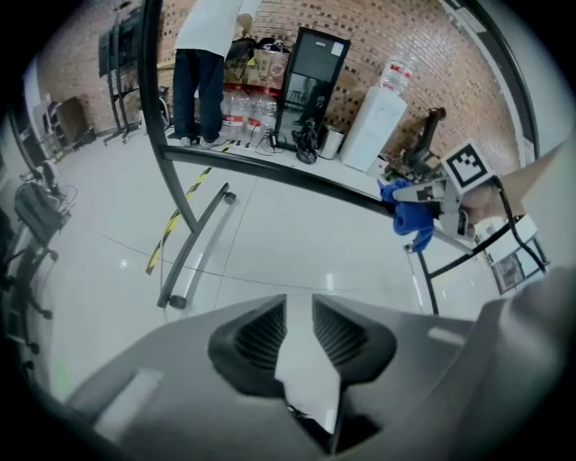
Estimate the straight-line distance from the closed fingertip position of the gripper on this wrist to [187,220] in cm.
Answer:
41.1

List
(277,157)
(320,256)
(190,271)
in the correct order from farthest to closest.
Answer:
(277,157)
(320,256)
(190,271)

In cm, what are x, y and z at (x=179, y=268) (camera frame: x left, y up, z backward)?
(35.2, -12.4, -33.6)

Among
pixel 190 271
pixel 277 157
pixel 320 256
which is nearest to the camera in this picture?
pixel 190 271

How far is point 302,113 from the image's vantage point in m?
0.874

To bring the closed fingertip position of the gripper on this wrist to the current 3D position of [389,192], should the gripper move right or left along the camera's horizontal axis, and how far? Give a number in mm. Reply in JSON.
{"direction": "right", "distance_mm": 191}

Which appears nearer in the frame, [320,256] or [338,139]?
[320,256]

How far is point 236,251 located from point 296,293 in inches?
10.86

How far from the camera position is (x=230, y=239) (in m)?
0.518

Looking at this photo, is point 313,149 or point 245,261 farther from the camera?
point 313,149

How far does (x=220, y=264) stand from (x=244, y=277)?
3.98 inches

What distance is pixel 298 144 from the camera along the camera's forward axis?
1.000m

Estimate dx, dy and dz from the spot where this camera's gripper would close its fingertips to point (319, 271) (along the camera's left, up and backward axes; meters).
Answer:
(-0.097, -0.122, -0.425)

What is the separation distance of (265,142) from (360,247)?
106.2cm

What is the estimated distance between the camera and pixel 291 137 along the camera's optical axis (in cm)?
102.7

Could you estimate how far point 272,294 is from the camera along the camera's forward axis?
0.440 m

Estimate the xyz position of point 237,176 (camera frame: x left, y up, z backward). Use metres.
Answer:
(0.343, 0.316, -0.754)

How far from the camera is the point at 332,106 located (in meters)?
1.072

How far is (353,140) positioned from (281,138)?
0.659m

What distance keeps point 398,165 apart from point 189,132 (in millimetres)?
2321

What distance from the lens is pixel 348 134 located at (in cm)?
118.6

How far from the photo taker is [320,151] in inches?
47.44

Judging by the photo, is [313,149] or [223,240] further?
[313,149]

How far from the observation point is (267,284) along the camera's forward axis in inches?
17.99

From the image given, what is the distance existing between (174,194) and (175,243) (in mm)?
285

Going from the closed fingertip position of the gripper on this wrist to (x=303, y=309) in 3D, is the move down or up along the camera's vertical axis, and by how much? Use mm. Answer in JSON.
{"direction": "down", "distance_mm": 230}

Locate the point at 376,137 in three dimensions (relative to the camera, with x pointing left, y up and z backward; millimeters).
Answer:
(-742, 823, -979)
